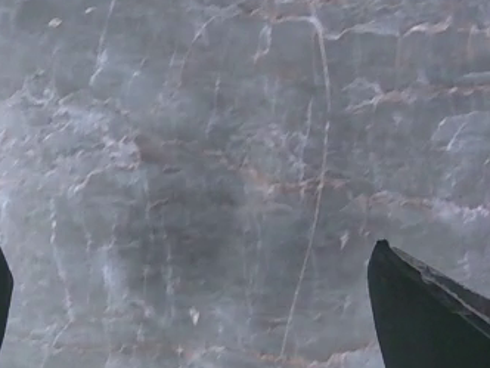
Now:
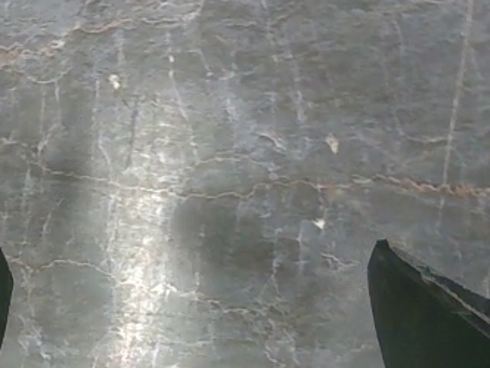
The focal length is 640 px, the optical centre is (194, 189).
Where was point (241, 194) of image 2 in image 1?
[110, 351]
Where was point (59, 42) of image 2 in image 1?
out of view
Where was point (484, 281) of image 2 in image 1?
out of view
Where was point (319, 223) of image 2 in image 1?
out of view
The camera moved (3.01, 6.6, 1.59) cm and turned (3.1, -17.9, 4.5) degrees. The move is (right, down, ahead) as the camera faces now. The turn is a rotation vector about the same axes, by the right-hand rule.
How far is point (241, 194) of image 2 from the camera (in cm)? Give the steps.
In image 1: (110, 351)
Lens distortion: small
Without the rotation = (110, 351) rotated by (-3.1, 17.9, -4.5) degrees = (327, 389)
Parallax in y = 389 − 194 = 195 px
Pixels from centre = 389 − 189 = 200 px
Depth = (focal length × move down − pixels from centre × move ahead) / parallax = (640 × 6.6 − 200 × 1.59) / 195 = (4224 − 318) / 195 = 3906 / 195 = 20.0 cm
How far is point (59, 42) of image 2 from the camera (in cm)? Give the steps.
In image 1: out of view, so can't triangulate
Estimated depth ≈ 21.4 cm
